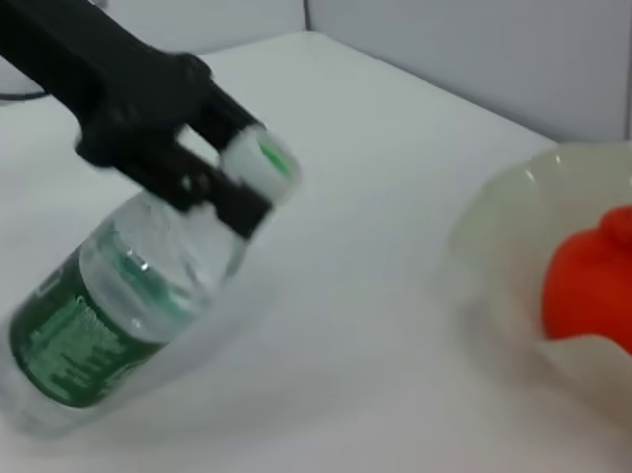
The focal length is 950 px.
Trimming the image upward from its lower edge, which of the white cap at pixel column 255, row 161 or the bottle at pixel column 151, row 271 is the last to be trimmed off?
The white cap
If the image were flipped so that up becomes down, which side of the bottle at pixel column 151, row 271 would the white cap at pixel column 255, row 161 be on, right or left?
Right
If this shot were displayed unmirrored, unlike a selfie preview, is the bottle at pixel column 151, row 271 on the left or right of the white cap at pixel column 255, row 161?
Left
